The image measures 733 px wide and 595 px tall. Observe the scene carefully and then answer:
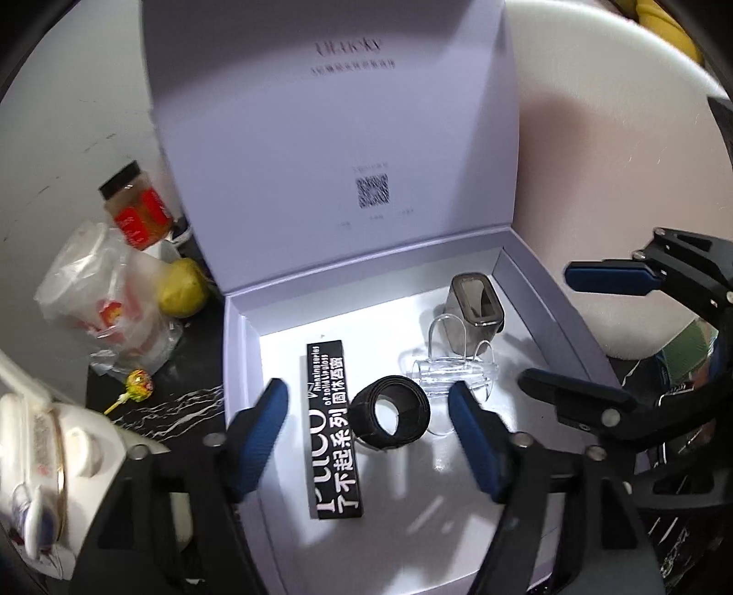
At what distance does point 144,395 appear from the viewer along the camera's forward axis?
181 mm

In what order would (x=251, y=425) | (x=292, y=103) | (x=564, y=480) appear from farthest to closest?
(x=292, y=103)
(x=251, y=425)
(x=564, y=480)

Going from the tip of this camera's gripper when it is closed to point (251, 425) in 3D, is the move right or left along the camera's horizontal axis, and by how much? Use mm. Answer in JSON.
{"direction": "left", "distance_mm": 37}

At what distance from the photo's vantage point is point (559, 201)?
0.489 ft

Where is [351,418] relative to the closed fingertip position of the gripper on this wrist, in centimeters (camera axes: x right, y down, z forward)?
(-0.8, 2.8, 2.4)

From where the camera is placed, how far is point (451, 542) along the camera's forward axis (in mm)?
122

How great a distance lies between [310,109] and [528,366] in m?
0.221

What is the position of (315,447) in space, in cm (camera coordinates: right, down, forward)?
(-2.9, 8.0, 14.7)

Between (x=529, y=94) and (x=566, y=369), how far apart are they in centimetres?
19.2

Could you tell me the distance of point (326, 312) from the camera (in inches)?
8.39

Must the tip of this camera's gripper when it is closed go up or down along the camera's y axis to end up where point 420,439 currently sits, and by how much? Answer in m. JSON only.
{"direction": "down", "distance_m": 0.047}

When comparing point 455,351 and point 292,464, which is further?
point 455,351

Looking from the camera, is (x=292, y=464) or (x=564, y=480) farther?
(x=292, y=464)

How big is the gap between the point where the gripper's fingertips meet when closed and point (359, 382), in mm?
60

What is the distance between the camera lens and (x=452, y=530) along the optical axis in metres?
0.126

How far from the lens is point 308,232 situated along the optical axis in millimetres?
162

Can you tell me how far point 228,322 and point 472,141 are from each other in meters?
0.191

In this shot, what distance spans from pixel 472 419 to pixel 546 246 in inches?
6.35

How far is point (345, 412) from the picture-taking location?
0.159 meters

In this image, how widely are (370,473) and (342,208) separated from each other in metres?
0.161

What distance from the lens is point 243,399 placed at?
149 mm

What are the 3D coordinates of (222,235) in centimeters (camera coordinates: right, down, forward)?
(-8.5, -4.5, 14.9)

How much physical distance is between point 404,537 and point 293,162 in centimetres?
22.5

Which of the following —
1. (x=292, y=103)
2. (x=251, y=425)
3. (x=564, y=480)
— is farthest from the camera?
(x=292, y=103)

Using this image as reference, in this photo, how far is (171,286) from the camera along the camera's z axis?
20.4 centimetres

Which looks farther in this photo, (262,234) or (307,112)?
(262,234)

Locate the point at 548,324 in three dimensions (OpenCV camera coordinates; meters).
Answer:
(0.135, 0.011, 0.176)
